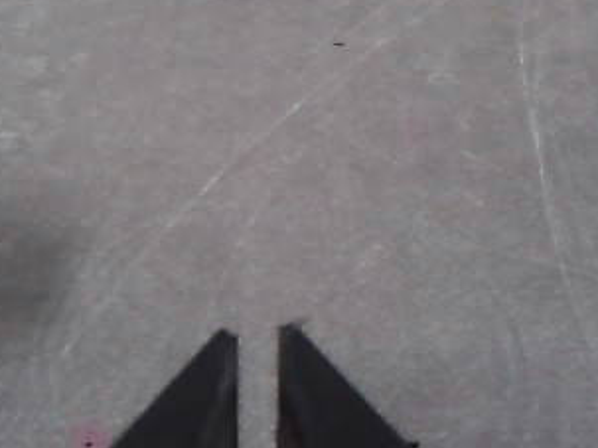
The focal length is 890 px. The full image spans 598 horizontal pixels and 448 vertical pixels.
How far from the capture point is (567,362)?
29.3 cm

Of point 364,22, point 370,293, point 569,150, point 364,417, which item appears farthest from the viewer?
point 364,22

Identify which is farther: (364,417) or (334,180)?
(334,180)

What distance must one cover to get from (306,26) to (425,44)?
63 millimetres

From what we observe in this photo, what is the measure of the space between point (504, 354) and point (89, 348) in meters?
0.131

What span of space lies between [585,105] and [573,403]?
0.610 feet

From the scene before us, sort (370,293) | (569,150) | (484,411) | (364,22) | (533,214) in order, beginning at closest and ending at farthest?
(484,411) → (370,293) → (533,214) → (569,150) → (364,22)

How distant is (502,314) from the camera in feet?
1.007

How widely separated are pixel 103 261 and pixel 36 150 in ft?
0.248

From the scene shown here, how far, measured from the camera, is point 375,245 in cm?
33.0

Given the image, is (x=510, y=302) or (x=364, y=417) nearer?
(x=364, y=417)

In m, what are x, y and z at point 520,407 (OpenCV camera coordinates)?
(0.066, 0.054, 0.277)

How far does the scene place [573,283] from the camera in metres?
0.322

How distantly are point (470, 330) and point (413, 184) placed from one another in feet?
0.262

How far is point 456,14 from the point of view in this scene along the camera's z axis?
1.604 feet

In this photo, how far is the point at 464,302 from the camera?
310 mm

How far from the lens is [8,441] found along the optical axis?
251 mm

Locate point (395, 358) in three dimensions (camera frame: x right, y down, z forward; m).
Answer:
(0.030, 0.042, 0.288)

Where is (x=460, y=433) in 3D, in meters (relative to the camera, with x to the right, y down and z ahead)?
(0.047, 0.060, 0.267)

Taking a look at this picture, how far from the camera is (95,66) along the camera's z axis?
1.370 ft

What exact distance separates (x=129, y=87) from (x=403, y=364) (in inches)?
7.66

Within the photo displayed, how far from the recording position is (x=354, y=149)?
14.89 inches

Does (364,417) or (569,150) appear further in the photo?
(569,150)
